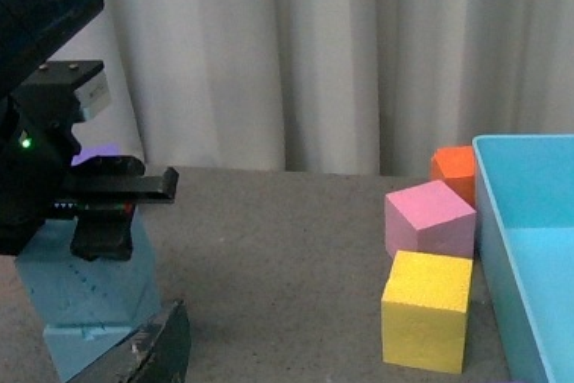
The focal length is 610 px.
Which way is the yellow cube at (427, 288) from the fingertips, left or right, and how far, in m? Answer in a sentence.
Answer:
The left-right offset of the yellow cube at (427, 288) with respect to the end effector is 0.027m right.
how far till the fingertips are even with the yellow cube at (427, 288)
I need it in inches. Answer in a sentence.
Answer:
Projected onto the approach axis, the distance from the fingertips to the yellow cube at (427, 288) comes to 10.1in.
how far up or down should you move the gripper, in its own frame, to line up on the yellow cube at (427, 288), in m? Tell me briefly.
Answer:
Go 0.210m down.
